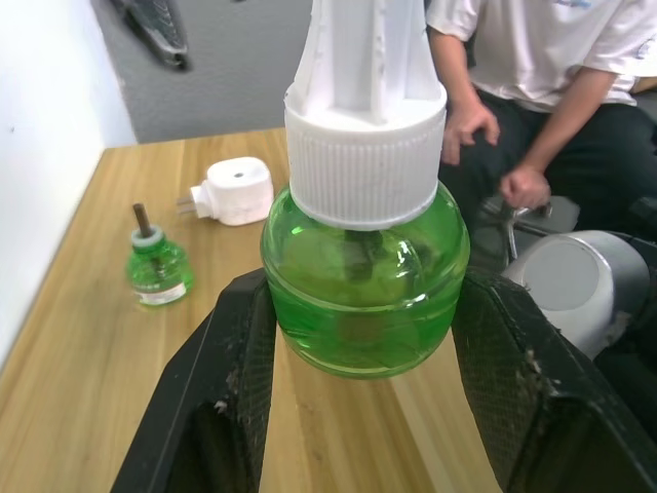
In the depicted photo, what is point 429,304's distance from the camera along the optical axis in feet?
0.24

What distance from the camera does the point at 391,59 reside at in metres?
0.06

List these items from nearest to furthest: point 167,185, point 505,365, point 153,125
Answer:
point 505,365
point 167,185
point 153,125

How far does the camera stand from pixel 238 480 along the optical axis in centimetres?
6.4

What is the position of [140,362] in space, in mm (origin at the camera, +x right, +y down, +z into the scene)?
(-121, 77, 258)

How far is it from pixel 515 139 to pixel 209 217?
77.1 centimetres

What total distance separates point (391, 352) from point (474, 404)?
0.063 feet

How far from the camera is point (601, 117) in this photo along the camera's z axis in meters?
0.85

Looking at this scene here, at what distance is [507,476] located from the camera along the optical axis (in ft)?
0.21

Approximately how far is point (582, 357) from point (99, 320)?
0.30 metres

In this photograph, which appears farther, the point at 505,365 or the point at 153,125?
the point at 153,125

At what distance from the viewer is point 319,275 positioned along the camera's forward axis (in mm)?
71

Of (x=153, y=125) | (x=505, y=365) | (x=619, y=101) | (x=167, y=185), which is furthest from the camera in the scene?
(x=619, y=101)

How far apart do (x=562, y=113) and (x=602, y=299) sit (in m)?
0.73

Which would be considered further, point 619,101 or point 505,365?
point 619,101

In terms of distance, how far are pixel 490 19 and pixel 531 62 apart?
0.13 metres

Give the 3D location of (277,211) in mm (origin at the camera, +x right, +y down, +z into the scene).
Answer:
(-9, -6, 78)

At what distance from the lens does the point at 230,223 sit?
1.196 ft

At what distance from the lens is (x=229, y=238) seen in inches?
13.92

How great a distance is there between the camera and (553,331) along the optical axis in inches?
2.56

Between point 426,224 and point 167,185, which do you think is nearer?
point 426,224

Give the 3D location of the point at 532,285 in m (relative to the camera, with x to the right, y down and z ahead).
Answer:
(0.169, 0.034, 0.326)

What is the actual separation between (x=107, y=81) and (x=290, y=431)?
0.55 meters
